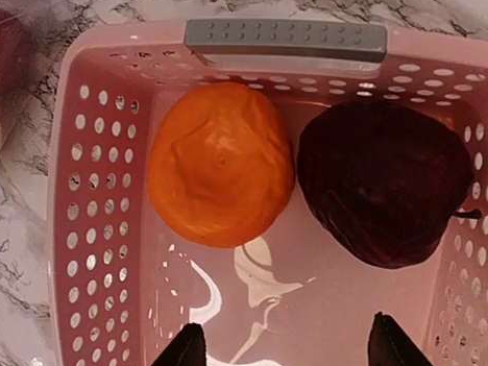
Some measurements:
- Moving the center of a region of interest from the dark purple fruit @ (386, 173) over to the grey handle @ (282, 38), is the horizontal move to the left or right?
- left
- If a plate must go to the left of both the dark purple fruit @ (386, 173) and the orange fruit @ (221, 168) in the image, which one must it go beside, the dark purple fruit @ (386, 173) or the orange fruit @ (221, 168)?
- the orange fruit
